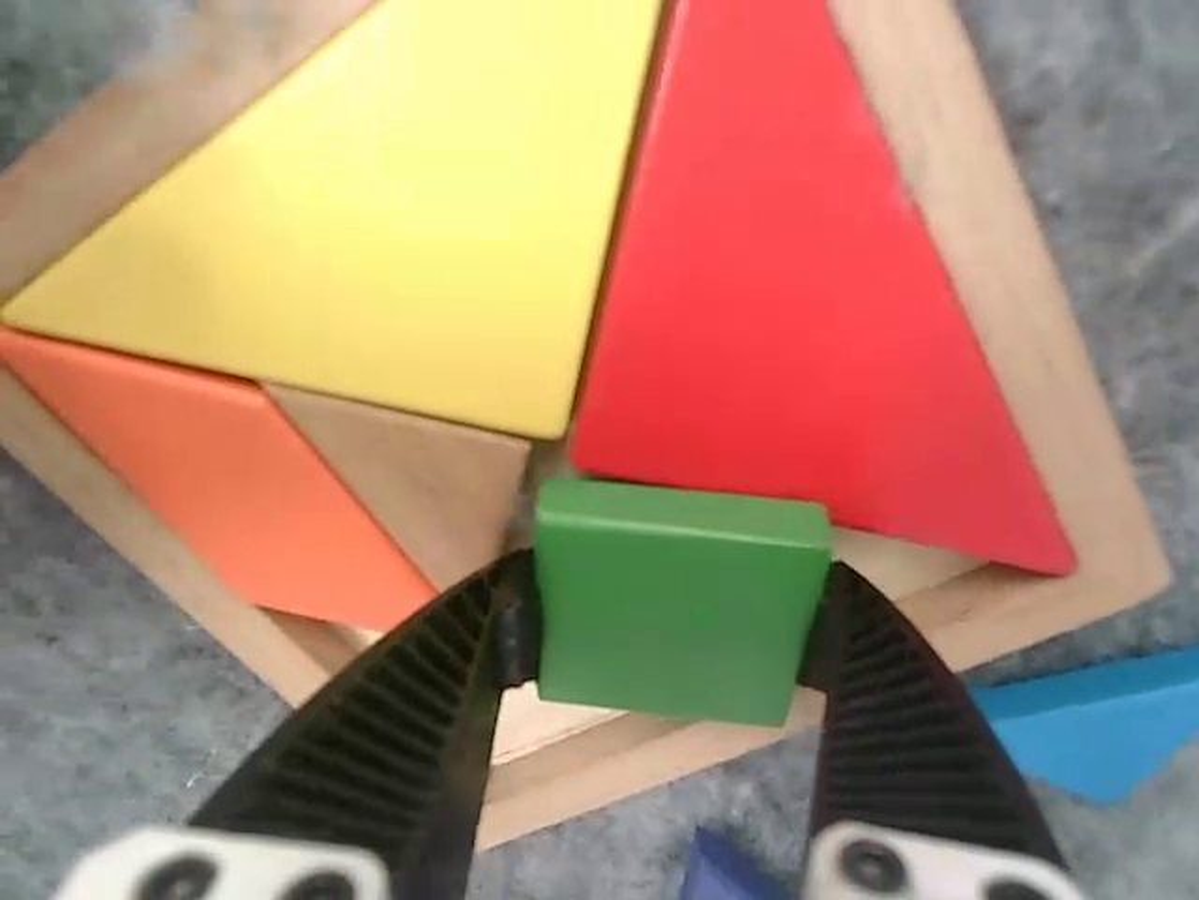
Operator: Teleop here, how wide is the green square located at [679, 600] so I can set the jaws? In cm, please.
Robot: 3.5
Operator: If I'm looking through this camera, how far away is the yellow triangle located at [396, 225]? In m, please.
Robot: 0.098
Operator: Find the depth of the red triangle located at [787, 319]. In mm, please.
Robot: 99
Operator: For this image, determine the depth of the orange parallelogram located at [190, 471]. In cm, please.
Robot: 11.7
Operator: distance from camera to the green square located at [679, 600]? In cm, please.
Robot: 10.9
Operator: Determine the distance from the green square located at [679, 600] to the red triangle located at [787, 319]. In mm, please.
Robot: 38
